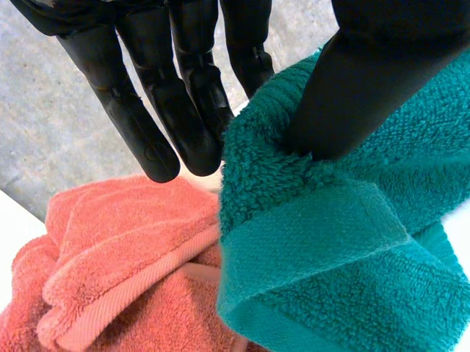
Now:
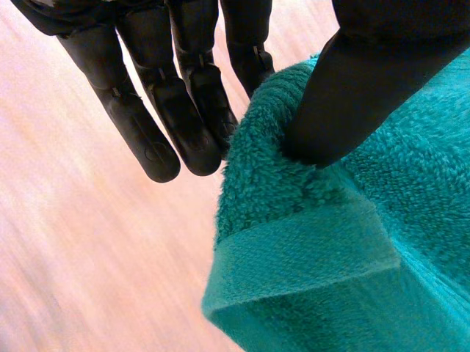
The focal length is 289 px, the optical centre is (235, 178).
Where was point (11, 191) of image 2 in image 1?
out of view
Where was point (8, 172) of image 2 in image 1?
out of view
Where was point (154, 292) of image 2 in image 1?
[83, 90]
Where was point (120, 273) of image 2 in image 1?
[43, 65]
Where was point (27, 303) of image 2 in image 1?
out of view
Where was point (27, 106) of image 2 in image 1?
out of view
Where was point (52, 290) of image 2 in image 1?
out of view
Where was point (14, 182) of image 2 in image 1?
out of view
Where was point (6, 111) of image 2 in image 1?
out of view
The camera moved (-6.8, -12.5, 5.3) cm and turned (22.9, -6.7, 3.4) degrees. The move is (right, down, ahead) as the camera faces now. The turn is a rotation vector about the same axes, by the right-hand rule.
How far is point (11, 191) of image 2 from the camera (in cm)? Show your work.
Same point in image 1: out of view, so can't triangulate
Depth ≈ 44.8 cm
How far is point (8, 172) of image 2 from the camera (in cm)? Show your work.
Same point in image 1: out of view, so can't triangulate
Depth ≈ 44.7 cm
